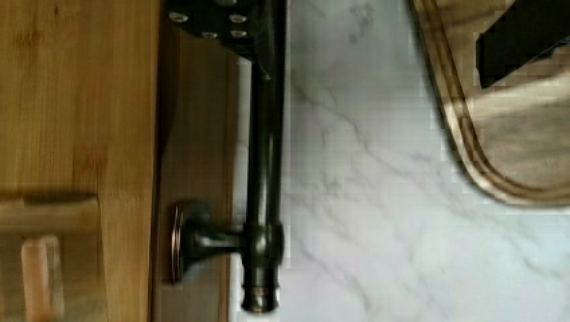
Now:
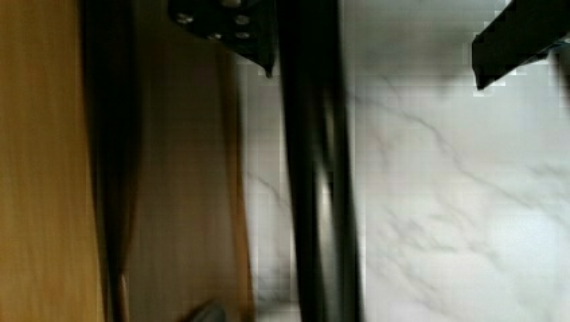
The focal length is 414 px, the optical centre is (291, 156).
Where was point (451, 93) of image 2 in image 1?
[367, 103]
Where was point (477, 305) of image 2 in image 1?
[369, 237]
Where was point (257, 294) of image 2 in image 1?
[234, 217]
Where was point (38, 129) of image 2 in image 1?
[138, 88]
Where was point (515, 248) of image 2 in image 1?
[395, 204]
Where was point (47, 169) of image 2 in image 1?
[140, 105]
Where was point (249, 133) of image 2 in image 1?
[242, 115]
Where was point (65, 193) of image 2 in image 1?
[146, 116]
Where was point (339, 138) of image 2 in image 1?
[278, 114]
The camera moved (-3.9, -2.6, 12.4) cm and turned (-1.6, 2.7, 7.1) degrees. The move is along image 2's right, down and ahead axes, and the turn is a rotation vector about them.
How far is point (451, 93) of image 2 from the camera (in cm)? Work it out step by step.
Match in image 1: (367, 103)
Lens distortion: small
Corrected for the turn = (367, 103) rotated by (1.6, -2.7, -7.1) degrees = (340, 84)
Parallax in x = 340 - 451 = -111 px
Pixels from centre = 340 - 291 = 49 px
Depth = (focal length * move right - pixels from centre * move ahead) / parallax = (414 * (-3.9) - 49 * 12.4) / (-111) = (-1614.6 - 607.6) / (-111) = -2222.2 / (-111) = 20.0 cm
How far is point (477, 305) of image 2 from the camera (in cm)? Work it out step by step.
Match in image 1: (369, 237)
Lens distortion: small
Corrected for the turn = (369, 237) rotated by (1.6, -2.7, -7.1) degrees = (357, 216)
Parallax in x = 357 - 477 = -120 px
Pixels from centre = 357 - 291 = 66 px
Depth = (focal length * move right - pixels from centre * move ahead) / parallax = (414 * (-3.9) - 66 * 12.4) / (-120) = (-1614.6 - 818.4) / (-120) = -2433 / (-120) = 20.3 cm
